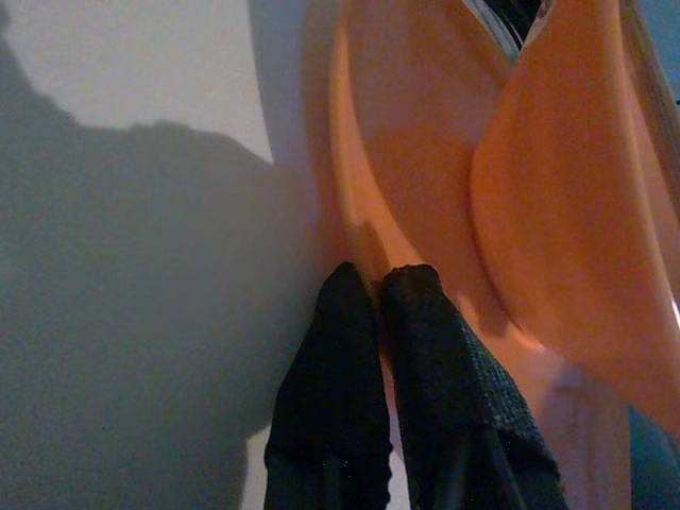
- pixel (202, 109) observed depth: 3.5 inches
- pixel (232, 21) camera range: 4.0 inches
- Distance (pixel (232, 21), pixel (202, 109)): 1.1 inches
